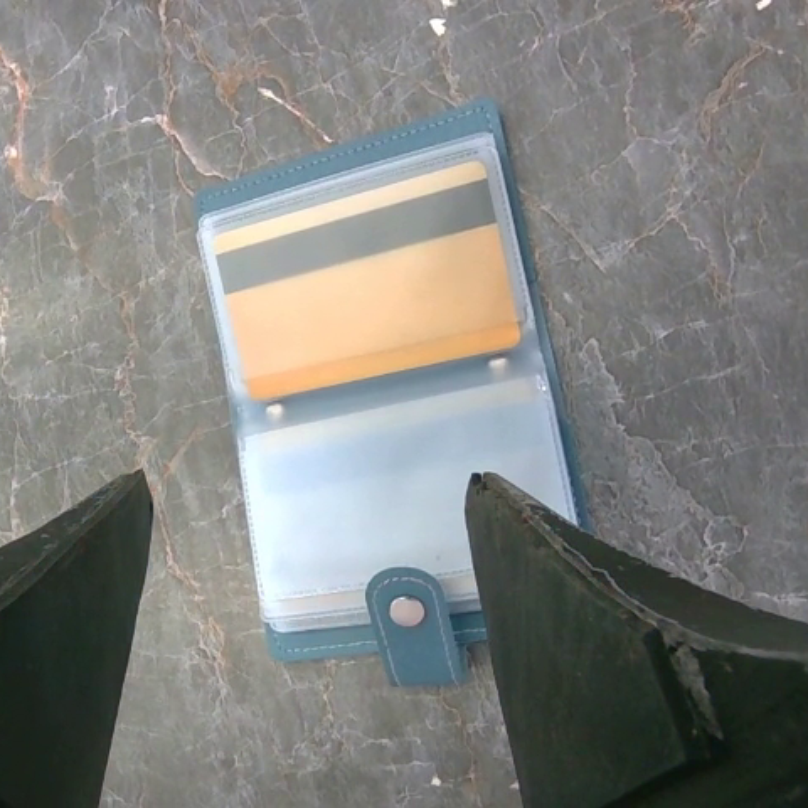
Edge to edge, the card holder @ 396,489 spans 0.099 meters.
The segment joining the gold card @ 371,287 and the card holder @ 396,489 has a length of 0.060 meters.
In the real world, the longest dimension of the card holder @ 396,489 is about 0.166 meters.
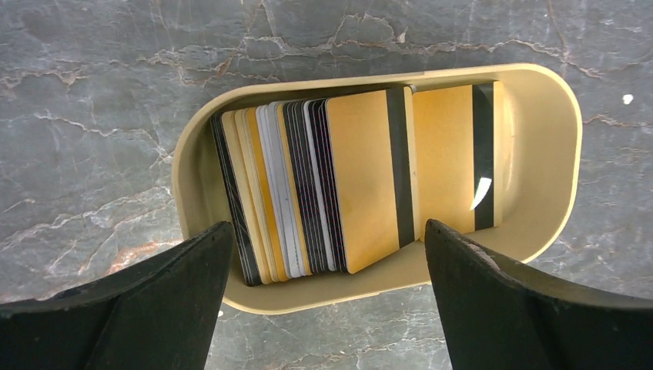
Edge to edge, the credit cards @ 308,185 spans 0.084 meters.
The segment joining the credit cards @ 308,185 and the outermost gold card @ 366,181 has a length of 0.028 meters.
In the real world, the longest dimension of the credit cards @ 308,185 is about 0.148 meters.
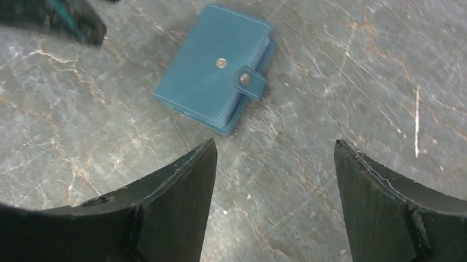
Edge to edge, the teal card holder @ 211,78 spans 0.085 meters.
